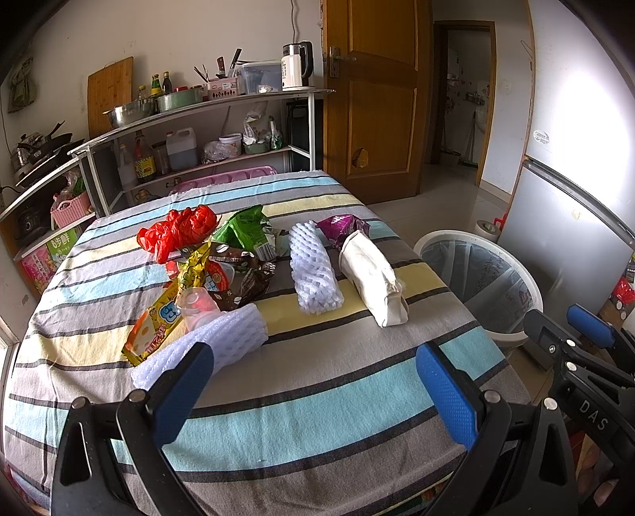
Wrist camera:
> Tell me how far into the scene point (298, 258) sits, measured from the camera. [centimeters]
23.5
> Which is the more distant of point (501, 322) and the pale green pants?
pale green pants not visible
> What's the 3D distance point (295, 162) to the wooden door located at (373, 99) (centimeters)?
59.6
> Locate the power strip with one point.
not in the image
